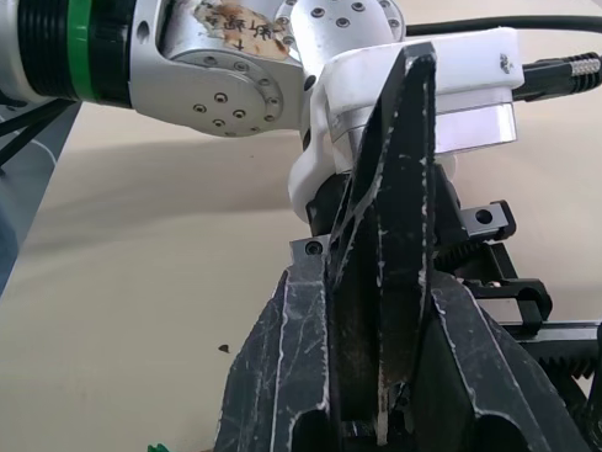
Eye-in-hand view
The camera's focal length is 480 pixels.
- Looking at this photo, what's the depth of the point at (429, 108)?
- 6.6 cm from the camera.
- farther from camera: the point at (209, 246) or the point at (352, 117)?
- The point at (209, 246) is the farther one.
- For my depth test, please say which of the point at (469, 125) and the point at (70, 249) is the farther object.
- The point at (70, 249).
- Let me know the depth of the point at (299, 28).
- It's roughly 20.1 cm from the lens.
